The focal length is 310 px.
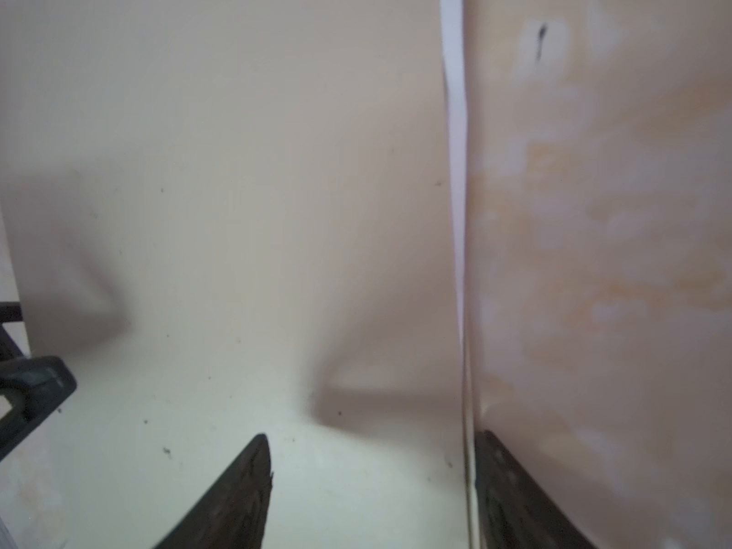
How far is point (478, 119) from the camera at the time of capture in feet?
0.279

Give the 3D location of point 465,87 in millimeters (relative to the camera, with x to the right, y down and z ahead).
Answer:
(28, -49, 85)

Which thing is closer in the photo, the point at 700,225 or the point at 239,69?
the point at 700,225

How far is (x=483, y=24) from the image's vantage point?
83 mm

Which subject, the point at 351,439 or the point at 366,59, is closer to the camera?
the point at 366,59

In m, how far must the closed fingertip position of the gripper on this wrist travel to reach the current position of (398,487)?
0.028

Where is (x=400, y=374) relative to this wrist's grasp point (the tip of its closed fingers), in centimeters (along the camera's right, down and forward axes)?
(1.2, -1.9, 1.1)

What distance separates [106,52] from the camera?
0.132m

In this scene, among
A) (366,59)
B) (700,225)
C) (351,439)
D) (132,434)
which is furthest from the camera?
(132,434)

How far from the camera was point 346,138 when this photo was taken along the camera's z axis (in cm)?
9.4

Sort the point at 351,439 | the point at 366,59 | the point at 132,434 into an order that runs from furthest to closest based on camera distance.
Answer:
the point at 132,434, the point at 351,439, the point at 366,59

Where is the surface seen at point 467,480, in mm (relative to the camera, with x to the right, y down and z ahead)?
(33, 62, 98)

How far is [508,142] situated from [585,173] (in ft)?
0.066

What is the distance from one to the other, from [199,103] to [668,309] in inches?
6.10

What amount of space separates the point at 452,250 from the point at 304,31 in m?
0.077

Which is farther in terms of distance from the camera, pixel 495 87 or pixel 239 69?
pixel 239 69

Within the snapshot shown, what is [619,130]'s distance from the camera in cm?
7.2

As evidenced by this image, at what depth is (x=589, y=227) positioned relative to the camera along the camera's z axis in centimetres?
7.7

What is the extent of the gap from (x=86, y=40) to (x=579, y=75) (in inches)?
7.44

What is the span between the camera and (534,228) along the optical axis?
8.2cm

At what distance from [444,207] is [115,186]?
14.7cm

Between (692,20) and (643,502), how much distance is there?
0.345 ft

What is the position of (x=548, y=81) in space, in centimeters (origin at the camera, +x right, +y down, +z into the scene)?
(4.7, -4.6, 7.8)

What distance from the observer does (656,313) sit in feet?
0.235

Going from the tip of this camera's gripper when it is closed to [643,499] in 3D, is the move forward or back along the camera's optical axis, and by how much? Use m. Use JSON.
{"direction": "back", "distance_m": 0.018}

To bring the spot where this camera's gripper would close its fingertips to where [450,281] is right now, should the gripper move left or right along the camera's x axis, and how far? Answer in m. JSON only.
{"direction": "right", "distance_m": 0.026}

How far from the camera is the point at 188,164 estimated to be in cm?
12.1
